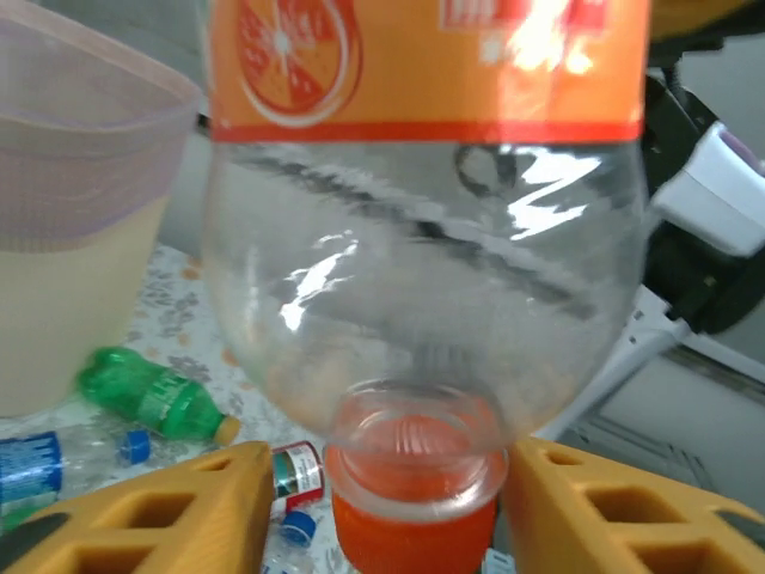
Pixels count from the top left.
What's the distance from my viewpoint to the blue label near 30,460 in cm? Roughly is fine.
~36 cm
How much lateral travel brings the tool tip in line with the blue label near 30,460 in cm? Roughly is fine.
27 cm to the left
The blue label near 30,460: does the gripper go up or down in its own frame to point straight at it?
down
